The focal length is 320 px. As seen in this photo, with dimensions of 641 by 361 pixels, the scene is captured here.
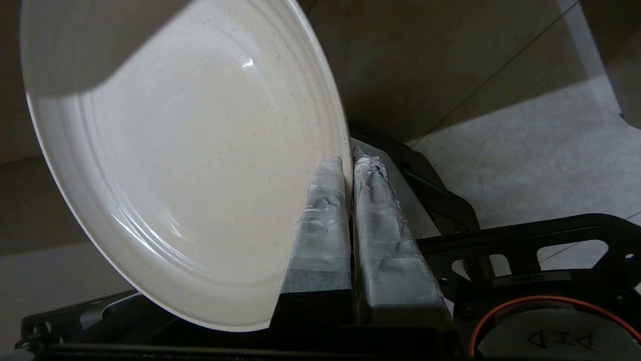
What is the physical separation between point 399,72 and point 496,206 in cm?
39.4

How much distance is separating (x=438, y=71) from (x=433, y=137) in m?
0.145

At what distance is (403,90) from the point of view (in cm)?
69.8

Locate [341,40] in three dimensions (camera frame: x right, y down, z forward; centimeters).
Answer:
(4.0, -29.5, 67.8)

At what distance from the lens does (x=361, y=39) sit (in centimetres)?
66.6

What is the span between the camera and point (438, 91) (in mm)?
682

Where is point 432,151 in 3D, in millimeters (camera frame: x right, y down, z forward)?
(252, -69, 744)

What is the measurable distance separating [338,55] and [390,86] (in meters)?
0.130

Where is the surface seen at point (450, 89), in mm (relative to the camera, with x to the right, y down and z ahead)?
(267, -191, 676)

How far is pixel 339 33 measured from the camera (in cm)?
67.5

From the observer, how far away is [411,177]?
49.5cm

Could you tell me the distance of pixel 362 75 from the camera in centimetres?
69.3

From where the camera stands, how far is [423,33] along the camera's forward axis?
63.5cm

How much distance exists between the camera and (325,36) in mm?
685

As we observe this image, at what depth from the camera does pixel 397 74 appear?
683 millimetres
